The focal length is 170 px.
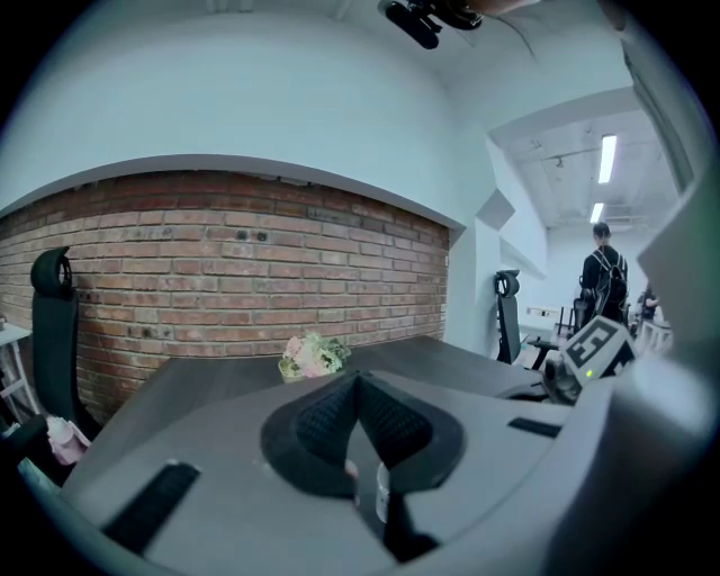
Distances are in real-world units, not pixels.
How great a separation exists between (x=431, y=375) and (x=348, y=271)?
1.659 feet

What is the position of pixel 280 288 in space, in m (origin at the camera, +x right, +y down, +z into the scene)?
(-0.289, 0.004, 0.590)

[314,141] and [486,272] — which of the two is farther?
[486,272]

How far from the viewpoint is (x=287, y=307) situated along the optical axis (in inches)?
23.78

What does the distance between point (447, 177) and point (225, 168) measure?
41.65 inches

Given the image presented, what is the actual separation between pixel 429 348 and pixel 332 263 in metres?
0.585

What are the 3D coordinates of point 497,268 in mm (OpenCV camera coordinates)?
(983, -137, 1007)

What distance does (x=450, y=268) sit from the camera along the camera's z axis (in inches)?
40.44

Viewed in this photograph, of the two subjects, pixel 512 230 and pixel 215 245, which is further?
pixel 512 230

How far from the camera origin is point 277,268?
0.581 metres

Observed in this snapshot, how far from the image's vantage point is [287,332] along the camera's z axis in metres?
0.607

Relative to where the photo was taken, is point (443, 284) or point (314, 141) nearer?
point (314, 141)

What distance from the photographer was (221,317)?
493mm

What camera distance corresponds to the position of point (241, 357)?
0.525m

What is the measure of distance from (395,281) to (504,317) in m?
0.728

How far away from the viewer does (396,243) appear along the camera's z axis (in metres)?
0.829

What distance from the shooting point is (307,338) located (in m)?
0.501

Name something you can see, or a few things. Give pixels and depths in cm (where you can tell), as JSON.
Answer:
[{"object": "brick wall", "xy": [226, 271], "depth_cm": 49.8}, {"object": "person", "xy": [604, 282]}]
